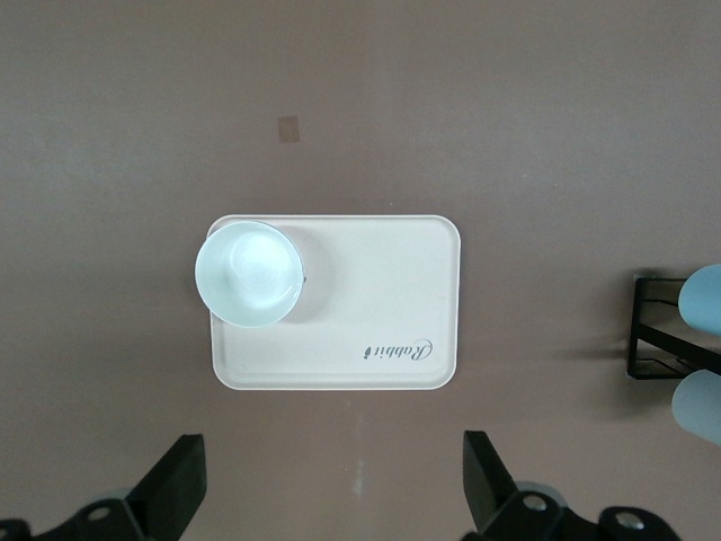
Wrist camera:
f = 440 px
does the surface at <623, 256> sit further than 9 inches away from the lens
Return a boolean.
true
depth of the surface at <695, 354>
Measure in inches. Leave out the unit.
17.9
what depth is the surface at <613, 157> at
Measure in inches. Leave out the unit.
20.7
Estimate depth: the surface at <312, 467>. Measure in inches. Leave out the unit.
23.0
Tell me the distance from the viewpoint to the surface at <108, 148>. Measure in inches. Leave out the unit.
20.4
